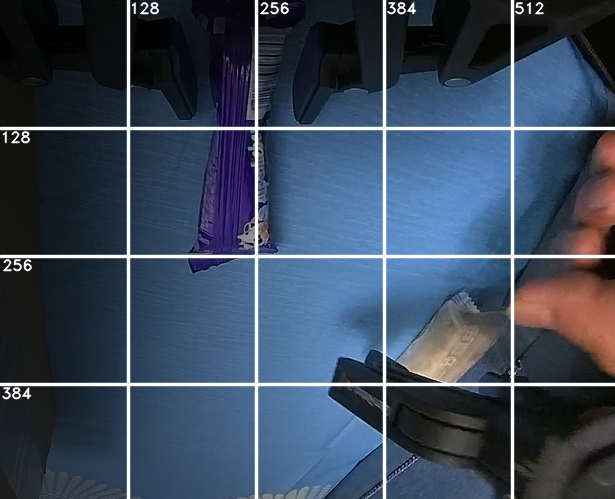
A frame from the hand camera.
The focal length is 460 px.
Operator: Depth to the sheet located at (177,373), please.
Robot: 0.284 metres
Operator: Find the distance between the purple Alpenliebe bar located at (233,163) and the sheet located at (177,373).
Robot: 0.185 metres
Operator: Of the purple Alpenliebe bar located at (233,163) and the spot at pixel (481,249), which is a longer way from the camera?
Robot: the spot at pixel (481,249)
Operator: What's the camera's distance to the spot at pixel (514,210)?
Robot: 0.235 metres
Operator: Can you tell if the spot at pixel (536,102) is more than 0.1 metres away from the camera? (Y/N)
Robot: Y
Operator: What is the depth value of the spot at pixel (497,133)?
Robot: 0.201 metres
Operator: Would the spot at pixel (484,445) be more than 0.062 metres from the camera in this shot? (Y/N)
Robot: Y
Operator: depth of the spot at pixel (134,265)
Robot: 0.220 metres
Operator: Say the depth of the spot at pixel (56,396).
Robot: 0.291 metres
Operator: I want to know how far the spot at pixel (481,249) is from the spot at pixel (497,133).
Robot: 0.075 metres
